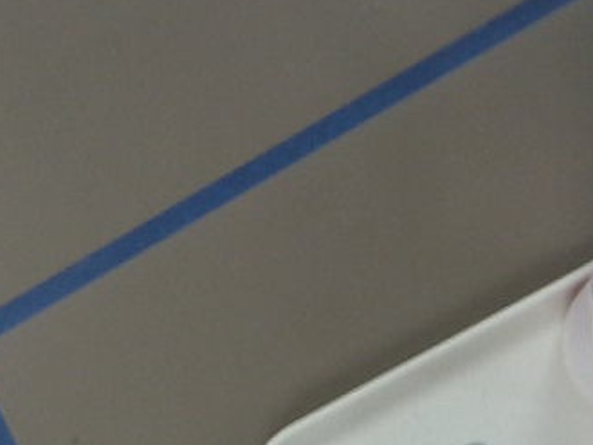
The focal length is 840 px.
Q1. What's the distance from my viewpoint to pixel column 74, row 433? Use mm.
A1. 305 millimetres.

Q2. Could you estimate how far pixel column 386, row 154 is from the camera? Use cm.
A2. 31.4 centimetres.

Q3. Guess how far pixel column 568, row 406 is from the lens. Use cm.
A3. 28.9 centimetres.

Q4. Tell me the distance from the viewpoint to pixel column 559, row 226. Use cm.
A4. 30.3 centimetres.

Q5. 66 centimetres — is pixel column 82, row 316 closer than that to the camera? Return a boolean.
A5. True

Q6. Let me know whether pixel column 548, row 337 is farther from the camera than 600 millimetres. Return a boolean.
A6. False

